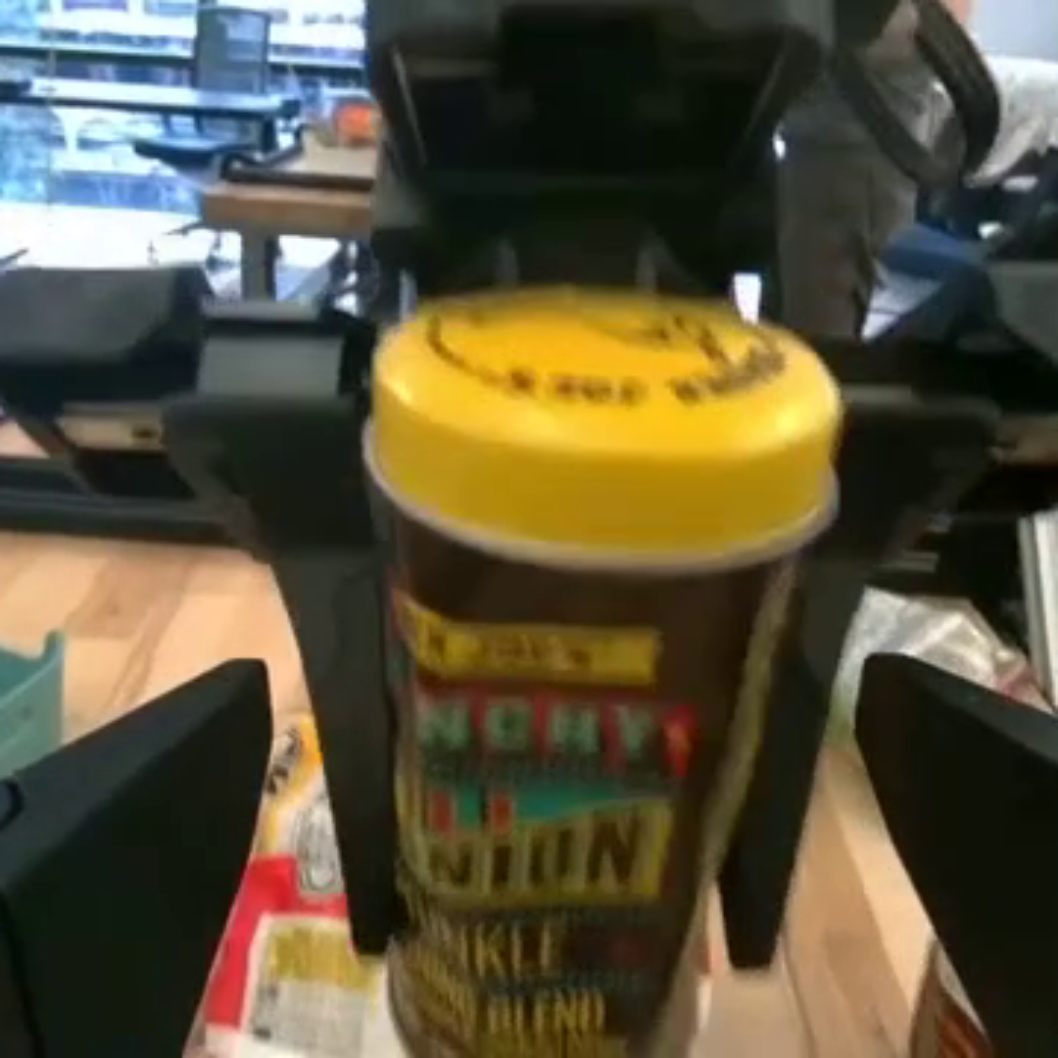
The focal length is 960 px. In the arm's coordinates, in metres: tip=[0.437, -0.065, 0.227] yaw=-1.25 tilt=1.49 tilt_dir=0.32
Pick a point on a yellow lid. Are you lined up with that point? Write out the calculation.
Yellow lid: pixel (601, 421)
Spot straight below the gripper: (582, 704)
Gap right in the image ~ -0.002 m
Gap up in the image ~ -0.013 m (measured in the arm's xy plane; from this camera angle, the point appears above the landing spot)
Image right, in the arm's axes = (cos(yaw), sin(yaw)) = (cos(-1.25), sin(-1.25)) = (0.315, -0.949)
Image up, in the arm's axes = (-sin(yaw), cos(yaw)) = (0.949, 0.315)
Move = gap right * image right + gap up * image up = -0.002 * (0.315, -0.949) + (-0.013) * (0.949, 0.315) = (-0.013, -0.002) m
New position = tip + move = (0.437, -0.065) + (-0.013, -0.002) = (0.424, -0.067) m
Length of the move = sqrt((-0.013)**2 + (-0.002)**2) = 0.013 m
Lined up (within 0.02 m)? 0.013 < 0.02, so yes
